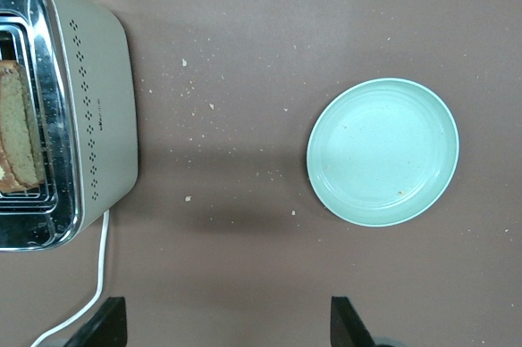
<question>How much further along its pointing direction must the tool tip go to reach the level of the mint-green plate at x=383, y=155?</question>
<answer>For the fingertips to be even with the mint-green plate at x=383, y=155, the arm must advance 313 millimetres.</answer>
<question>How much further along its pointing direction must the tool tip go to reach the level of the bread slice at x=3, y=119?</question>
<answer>For the fingertips to be even with the bread slice at x=3, y=119, the arm must advance 94 millimetres.</answer>
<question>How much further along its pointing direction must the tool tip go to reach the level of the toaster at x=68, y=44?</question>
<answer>For the fingertips to be even with the toaster at x=68, y=44, the arm must advance 140 millimetres.</answer>
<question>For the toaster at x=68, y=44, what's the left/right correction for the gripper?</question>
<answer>Centering the tool tip on the toaster at x=68, y=44 calls for a sideways translation of 145 millimetres to the left.</answer>
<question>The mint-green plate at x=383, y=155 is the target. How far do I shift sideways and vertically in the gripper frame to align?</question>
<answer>The in-plane displacement from the gripper axis to the mint-green plate at x=383, y=155 amounts to 189 millimetres to the right and 59 millimetres up.</answer>
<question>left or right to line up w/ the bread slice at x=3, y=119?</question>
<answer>Compared with the jaws, the bread slice at x=3, y=119 is off to the left.</answer>
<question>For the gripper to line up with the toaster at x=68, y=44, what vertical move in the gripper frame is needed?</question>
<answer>The TCP, moving up or down in the tool frame to center on the toaster at x=68, y=44, needs to go 160 millimetres up.</answer>
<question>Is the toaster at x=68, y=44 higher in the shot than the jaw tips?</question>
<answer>Yes.</answer>
